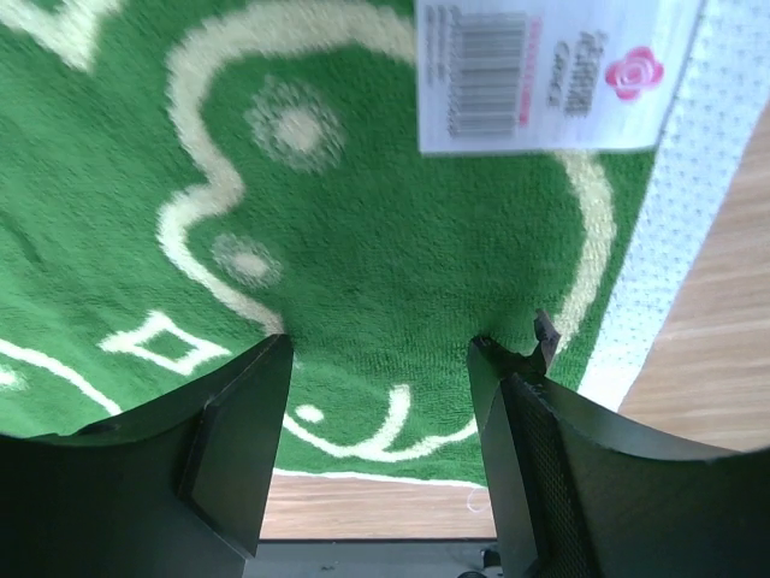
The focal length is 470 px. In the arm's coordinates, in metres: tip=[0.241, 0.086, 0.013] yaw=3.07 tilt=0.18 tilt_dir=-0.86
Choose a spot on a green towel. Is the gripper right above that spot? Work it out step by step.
Green towel: pixel (218, 181)
Going straight down, the gripper lands at: (379, 336)
Gap right in the image ≈ -0.039 m
Gap up in the image ≈ 0.054 m
Image right, in the arm's axes = (cos(yaw), sin(yaw)) = (cos(3.07), sin(3.07)) = (-0.997, 0.072)
Image up, in the arm's axes = (-sin(yaw), cos(yaw)) = (-0.072, -0.997)
Move = gap right * image right + gap up * image up = -0.039 * (-0.997, 0.072) + 0.054 * (-0.072, -0.997) = (0.035, -0.057) m
Goal = tip + move = (0.241, 0.086) + (0.035, -0.057) = (0.276, 0.029) m
Distance to move = sqrt(0.035^2 + (-0.057)^2) = 0.067 m
Lined up (within 0.02 m)? 0.067 >= 0.02, so no
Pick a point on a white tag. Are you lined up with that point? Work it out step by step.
White tag: pixel (520, 75)
Going straight down, the gripper lands at: (379, 336)
Gap right in the image ≈ 0.028 m
Gap up in the image ≈ 0.083 m
Image right, in the arm's axes = (cos(yaw), sin(yaw)) = (cos(3.07), sin(3.07)) = (-0.997, 0.072)
Image up, in the arm's axes = (-sin(yaw), cos(yaw)) = (-0.072, -0.997)
Move = gap right * image right + gap up * image up = 0.028 * (-0.997, 0.072) + 0.083 * (-0.072, -0.997) = (-0.034, -0.081) m
Goal = tip + move = (0.241, 0.086) + (-0.034, -0.081) = (0.207, 0.005) m
Distance to move = sqrt((-0.034)^2 + (-0.081)^2) = 0.088 m
Lined up (within 0.02 m)? 0.088 >= 0.02, so no
